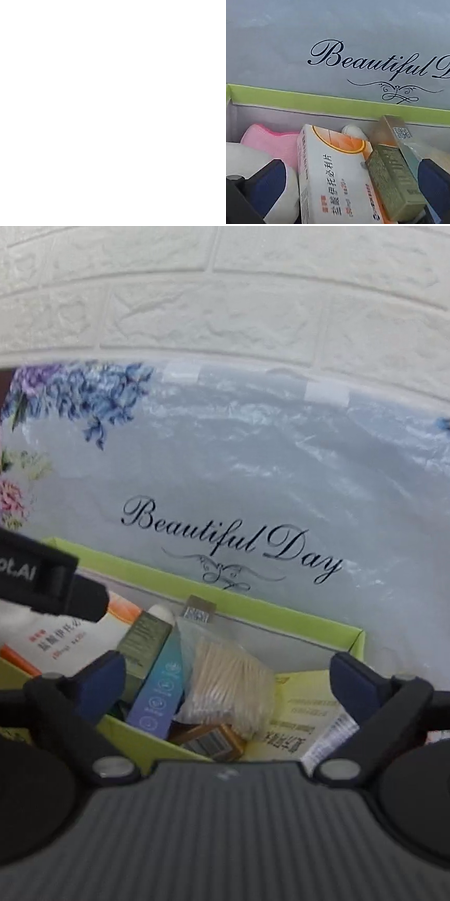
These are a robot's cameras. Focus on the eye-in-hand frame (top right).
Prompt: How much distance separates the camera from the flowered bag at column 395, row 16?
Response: approximately 234 mm

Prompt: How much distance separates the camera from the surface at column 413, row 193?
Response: approximately 196 mm

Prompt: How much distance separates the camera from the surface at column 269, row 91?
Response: approximately 264 mm

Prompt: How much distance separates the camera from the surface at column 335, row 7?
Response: approximately 227 mm

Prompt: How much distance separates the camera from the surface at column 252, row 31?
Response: approximately 231 mm

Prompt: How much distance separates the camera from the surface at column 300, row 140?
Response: approximately 245 mm

